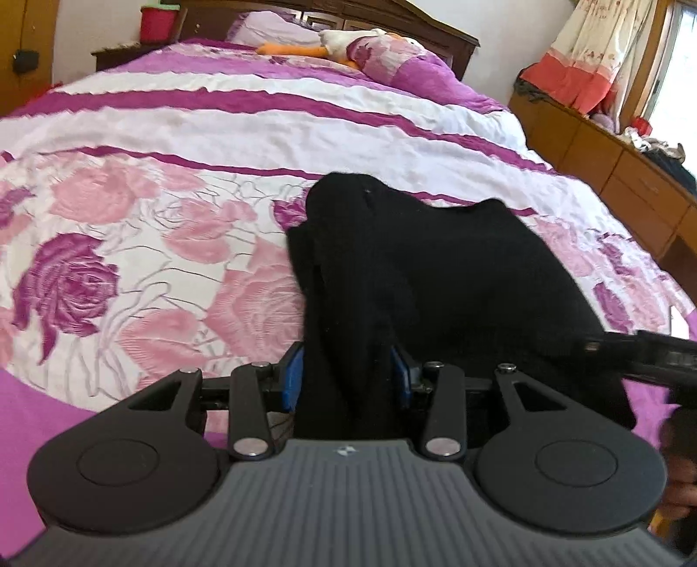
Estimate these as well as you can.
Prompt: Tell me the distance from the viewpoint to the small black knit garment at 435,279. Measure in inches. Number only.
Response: 7.5

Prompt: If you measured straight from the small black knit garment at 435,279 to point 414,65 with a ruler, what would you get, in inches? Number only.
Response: 42.7

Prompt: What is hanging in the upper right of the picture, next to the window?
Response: A curtain

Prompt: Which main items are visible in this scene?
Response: A bed, black fabric, a gripper, wooden cabinets, a curtain and a window

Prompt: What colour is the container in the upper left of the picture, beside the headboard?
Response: The container is red.

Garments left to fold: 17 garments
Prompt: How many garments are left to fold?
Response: 17 garments

